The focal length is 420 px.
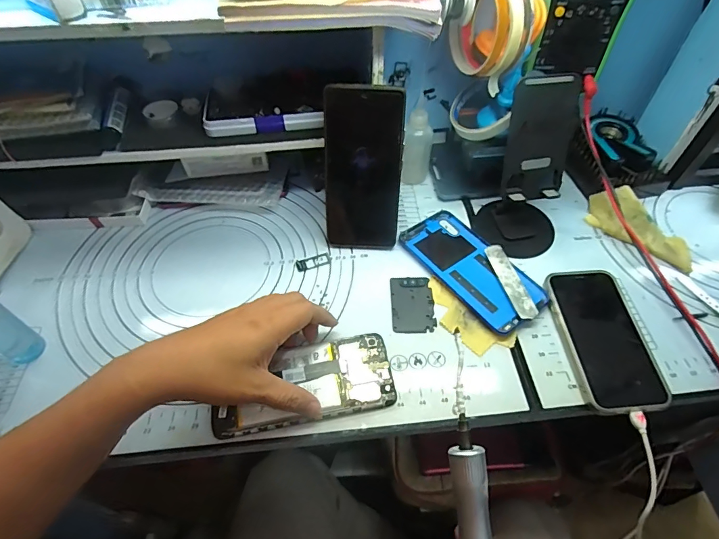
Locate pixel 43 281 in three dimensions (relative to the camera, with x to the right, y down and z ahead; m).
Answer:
(-0.330, 0.015, 0.447)

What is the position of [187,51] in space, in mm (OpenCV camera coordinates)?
(-178, -225, 461)

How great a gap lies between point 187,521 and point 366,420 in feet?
2.06

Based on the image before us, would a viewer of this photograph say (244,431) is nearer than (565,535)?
Yes

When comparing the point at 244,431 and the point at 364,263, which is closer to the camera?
the point at 244,431

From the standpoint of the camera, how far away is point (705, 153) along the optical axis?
1.582ft

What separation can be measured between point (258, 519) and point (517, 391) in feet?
1.34

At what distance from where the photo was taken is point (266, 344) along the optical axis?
0.32 metres

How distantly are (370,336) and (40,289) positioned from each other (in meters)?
0.35

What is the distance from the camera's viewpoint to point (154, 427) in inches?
14.00

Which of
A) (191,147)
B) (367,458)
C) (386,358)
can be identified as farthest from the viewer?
(367,458)

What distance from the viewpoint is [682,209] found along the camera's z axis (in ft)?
1.67

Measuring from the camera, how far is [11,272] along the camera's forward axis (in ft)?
1.49

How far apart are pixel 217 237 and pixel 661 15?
1.842 ft

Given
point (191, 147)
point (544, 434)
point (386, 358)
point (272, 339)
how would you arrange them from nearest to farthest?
1. point (272, 339)
2. point (386, 358)
3. point (191, 147)
4. point (544, 434)

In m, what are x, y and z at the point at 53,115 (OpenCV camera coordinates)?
(-0.282, -0.140, 0.408)

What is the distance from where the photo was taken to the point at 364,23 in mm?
351

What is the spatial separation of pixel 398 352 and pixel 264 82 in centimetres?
32.0

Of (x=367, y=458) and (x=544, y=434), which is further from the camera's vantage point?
(x=367, y=458)

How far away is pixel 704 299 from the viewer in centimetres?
42.2

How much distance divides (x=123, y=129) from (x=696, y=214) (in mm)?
661

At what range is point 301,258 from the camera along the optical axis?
1.521ft

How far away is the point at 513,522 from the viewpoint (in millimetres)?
557
